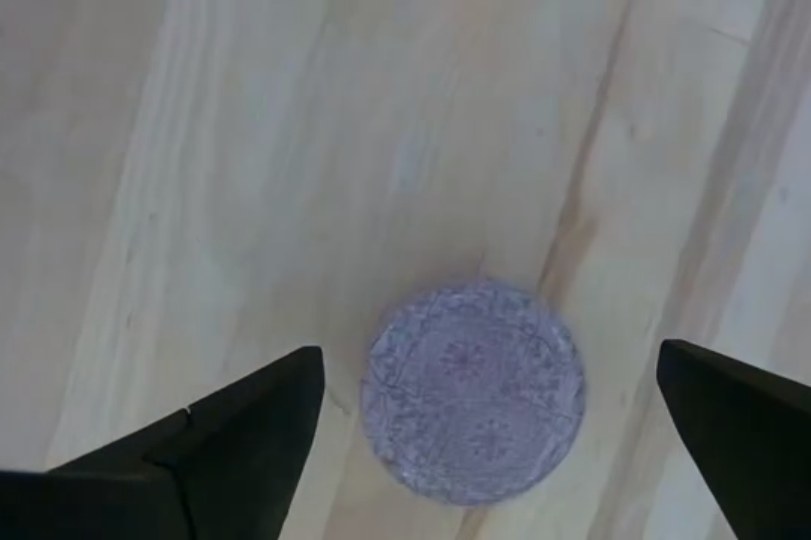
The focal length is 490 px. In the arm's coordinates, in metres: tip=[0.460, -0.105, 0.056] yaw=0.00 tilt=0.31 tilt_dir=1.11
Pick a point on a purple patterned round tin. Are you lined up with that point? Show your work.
Purple patterned round tin: pixel (476, 386)
Where the gripper would land: (472, 344)
Gap right in the picture ≈ 0.001 m
Gap up in the picture ≈ -0.011 m
Picture right, in the arm's axes = (cos(yaw), sin(yaw)) = (cos(0.00), sin(0.00)) = (1.000, 0.000)
Picture up, in the arm's axes = (-sin(yaw), cos(yaw)) = (0.000, 1.000)
Move = gap right × picture right + gap up × picture up = 0.001 × (1.000, 0.000) + (-0.011) × (0.000, 1.000) = (0.001, -0.011) m
Target = tip + move = (0.460, -0.105) + (0.001, -0.011) = (0.461, -0.116) m
Length of the move = √(0.001² + (-0.011)²) = 0.011 m
Lined up (within 0.02 m)? 0.011 < 0.02, so yes
